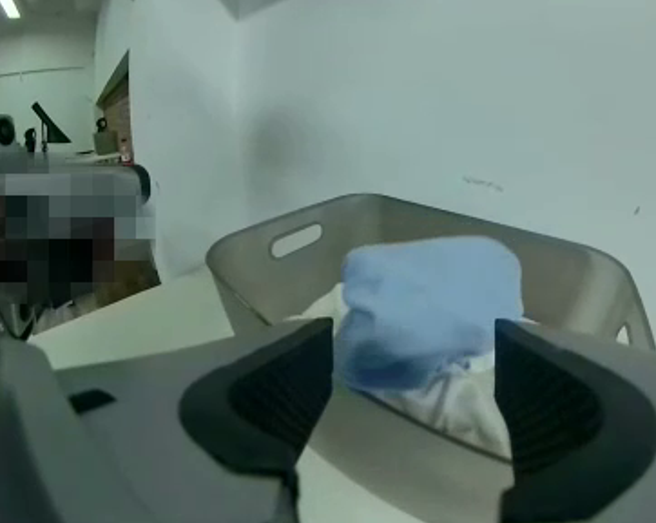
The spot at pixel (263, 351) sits 8.0 cm from the camera.
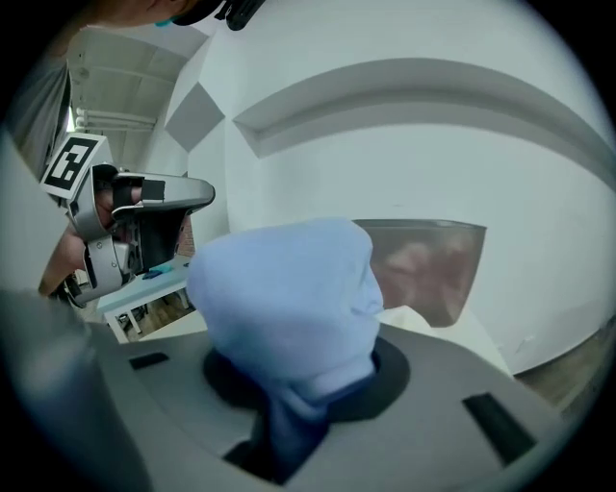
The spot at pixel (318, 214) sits 55.7 cm from the camera.
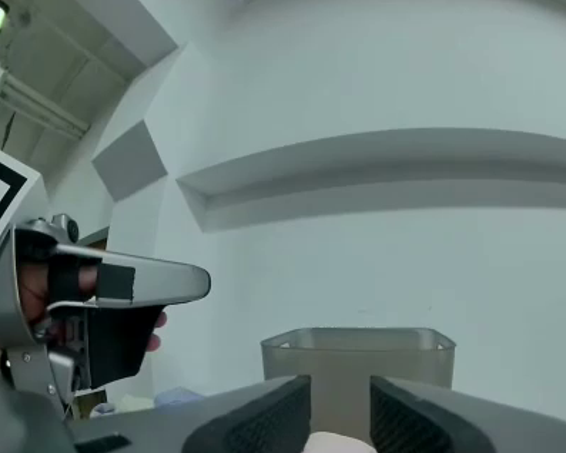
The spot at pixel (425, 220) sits 50.6 cm from the camera.
